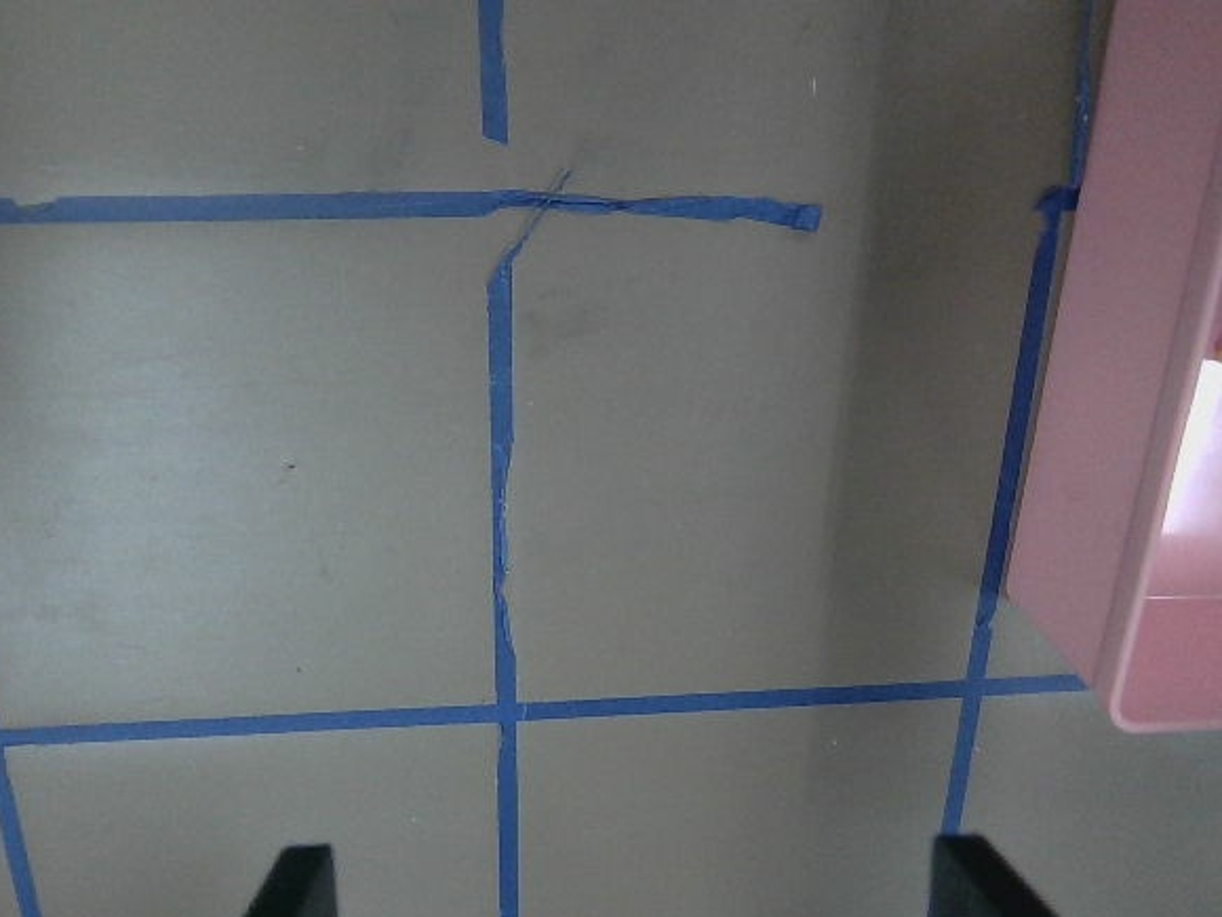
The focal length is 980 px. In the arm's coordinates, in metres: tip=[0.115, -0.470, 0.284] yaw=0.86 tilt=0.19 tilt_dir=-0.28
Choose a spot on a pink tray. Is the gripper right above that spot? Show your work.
Pink tray: pixel (1119, 547)
Going straight down, the gripper lands at: (528, 455)
Gap right in the image ≈ 0.230 m
Gap up in the image ≈ -0.029 m
Image right, in the arm's axes = (cos(yaw), sin(yaw)) = (cos(0.86), sin(0.86)) = (0.652, 0.758)
Image up, in the arm's axes = (-sin(yaw), cos(yaw)) = (-0.758, 0.652)
Move = gap right × image right + gap up × image up = 0.230 × (0.652, 0.758) + (-0.029) × (-0.758, 0.652) = (0.172, 0.155) m
New position = tip + move = (0.115, -0.470) + (0.172, 0.155) = (0.287, -0.315) m
Distance to move = √(0.172² + 0.155²) = 0.232 m
Lined up (within 0.02 m)? 0.232 ≥ 0.02, so no
